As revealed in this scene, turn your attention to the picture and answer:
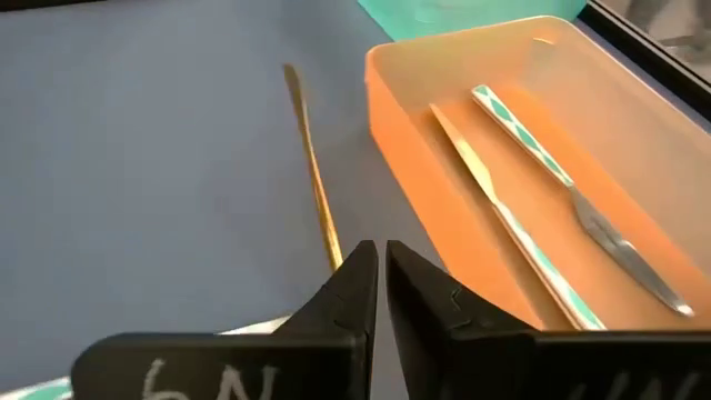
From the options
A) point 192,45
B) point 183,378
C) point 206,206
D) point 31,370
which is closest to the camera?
point 183,378

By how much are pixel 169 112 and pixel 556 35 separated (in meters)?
0.34

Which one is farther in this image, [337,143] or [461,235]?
[337,143]

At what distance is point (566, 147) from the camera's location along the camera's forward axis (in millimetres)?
310

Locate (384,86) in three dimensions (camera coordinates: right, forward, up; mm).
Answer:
(22, 243, 75)

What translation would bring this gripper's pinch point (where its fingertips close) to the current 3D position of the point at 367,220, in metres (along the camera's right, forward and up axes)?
(0.000, 0.151, 0.002)

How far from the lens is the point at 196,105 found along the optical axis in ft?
1.04

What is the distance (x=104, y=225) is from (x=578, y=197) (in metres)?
0.35

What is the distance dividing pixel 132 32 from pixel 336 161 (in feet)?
0.89

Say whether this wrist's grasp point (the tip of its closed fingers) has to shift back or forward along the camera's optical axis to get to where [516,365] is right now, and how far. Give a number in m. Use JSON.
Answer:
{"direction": "back", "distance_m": 0.068}

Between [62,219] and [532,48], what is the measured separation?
39.5 cm

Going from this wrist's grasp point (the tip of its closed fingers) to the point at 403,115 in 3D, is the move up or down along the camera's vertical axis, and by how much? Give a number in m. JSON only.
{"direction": "up", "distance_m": 0.071}

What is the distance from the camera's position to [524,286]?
0.777 feet

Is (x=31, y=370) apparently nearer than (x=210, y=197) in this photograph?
Yes

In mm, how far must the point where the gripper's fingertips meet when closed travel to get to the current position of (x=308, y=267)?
138

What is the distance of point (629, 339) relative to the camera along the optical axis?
0.04m

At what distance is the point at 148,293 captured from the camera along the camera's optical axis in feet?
0.73

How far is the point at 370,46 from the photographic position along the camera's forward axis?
0.38 metres

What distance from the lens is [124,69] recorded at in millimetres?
338

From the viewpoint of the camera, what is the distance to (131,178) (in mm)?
269

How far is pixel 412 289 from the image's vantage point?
0.254 feet

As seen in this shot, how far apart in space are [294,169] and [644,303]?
0.847 feet

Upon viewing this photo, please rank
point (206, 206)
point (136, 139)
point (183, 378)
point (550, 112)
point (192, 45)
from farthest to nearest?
point (192, 45), point (550, 112), point (136, 139), point (206, 206), point (183, 378)

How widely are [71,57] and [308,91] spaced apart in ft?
0.76

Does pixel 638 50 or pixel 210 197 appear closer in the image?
pixel 210 197

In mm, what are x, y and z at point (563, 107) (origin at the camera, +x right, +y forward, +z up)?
(188, 319, 80)

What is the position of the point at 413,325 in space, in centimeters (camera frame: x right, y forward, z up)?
(1.3, 7.8, -2.8)
